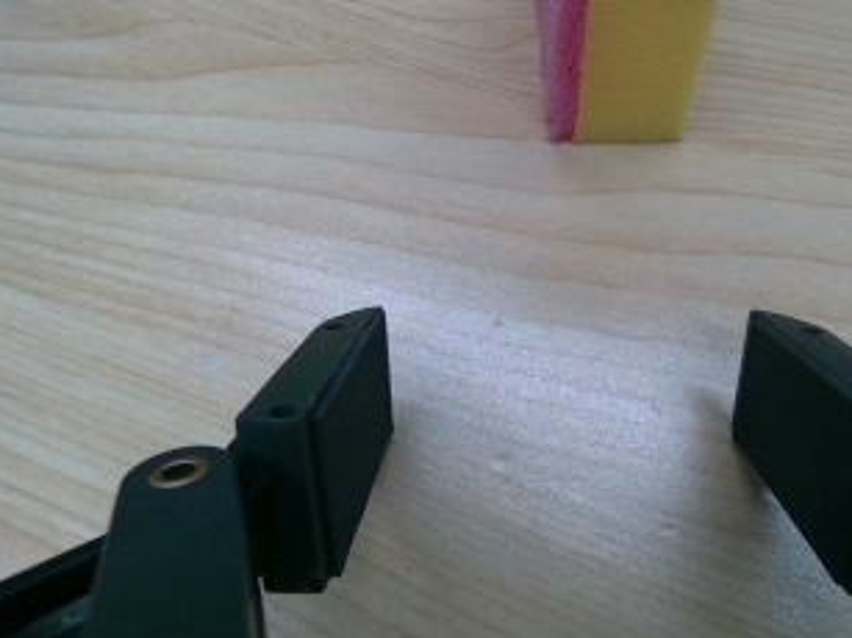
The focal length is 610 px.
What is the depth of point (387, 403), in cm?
10.4
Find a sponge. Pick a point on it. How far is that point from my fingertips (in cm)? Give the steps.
Where the fingertips would meet: at (562, 367), depth ≈ 11.2 cm
Sponge: at (620, 45), depth ≈ 11.9 cm
Forward = object depth - fingertip depth = 11.9 - 11.2 = 0.7 cm
Right of the fingertips ≈ 1.2 cm
Down from the fingertips ≈ -6.3 cm
Straight-line distance = sqrt(forward^2 + right^2 + down^2) = sqrt(0.7^2 + 1.2^2 + (-6.3)^2) = 6.5 cm
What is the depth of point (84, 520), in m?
0.101
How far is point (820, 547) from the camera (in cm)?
7.4
